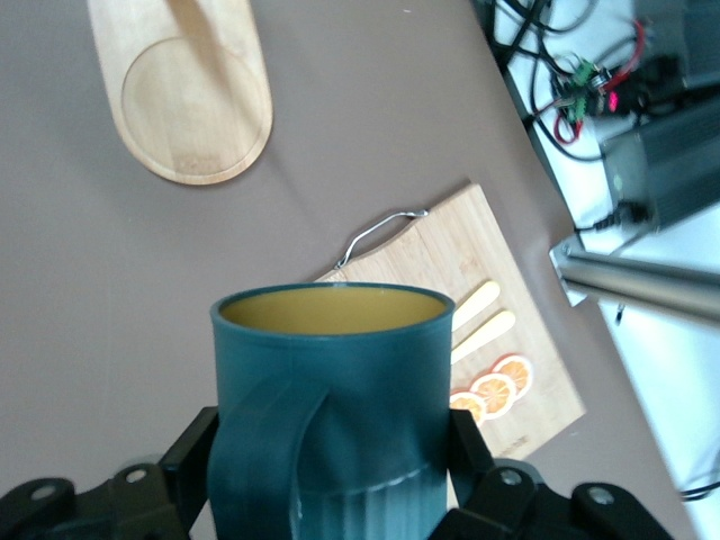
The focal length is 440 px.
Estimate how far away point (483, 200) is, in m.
0.468
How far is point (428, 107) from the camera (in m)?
0.454
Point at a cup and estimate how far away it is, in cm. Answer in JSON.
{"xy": [331, 441], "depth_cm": 11.1}
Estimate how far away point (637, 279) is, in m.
0.411
